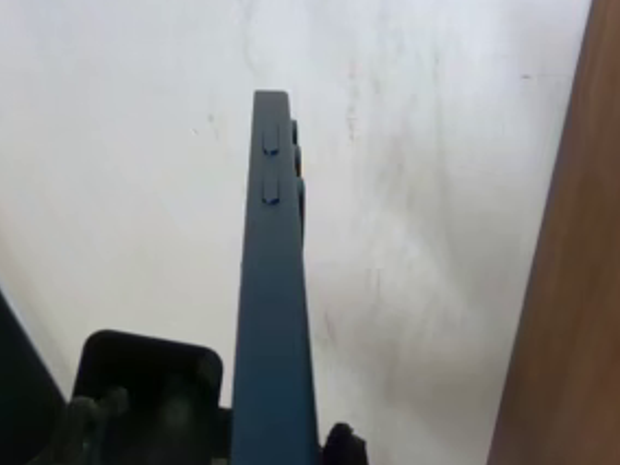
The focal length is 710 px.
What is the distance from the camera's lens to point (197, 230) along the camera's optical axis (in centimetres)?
45.8

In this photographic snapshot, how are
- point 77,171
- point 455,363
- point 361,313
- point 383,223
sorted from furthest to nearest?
point 455,363, point 361,313, point 383,223, point 77,171

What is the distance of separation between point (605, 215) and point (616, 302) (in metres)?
0.061

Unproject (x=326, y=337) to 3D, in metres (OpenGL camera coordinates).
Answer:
(0.013, -0.085, -0.570)

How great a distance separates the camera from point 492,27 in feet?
1.372

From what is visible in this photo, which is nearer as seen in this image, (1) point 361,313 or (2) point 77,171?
(2) point 77,171

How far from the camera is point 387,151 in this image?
457 mm

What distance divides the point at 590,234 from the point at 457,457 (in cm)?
38.8

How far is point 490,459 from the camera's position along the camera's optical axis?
80.8 centimetres

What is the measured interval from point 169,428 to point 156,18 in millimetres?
225

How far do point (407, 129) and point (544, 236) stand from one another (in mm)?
172

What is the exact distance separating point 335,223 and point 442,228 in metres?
0.086

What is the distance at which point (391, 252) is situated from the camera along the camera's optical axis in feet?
1.719

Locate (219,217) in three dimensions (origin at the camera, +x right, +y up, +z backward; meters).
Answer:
(-0.058, 0.009, -0.455)

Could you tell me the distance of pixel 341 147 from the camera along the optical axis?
1.456 ft

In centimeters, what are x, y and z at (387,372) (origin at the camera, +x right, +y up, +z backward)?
(6.9, -12.5, -62.9)

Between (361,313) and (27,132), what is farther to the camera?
(361,313)

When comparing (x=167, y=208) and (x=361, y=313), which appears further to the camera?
(x=361, y=313)

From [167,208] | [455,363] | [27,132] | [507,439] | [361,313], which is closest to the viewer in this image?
[27,132]

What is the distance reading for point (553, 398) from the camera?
0.608 m

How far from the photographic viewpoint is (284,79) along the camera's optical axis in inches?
15.81

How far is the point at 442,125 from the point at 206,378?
0.945ft

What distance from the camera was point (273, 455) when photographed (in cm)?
8.0
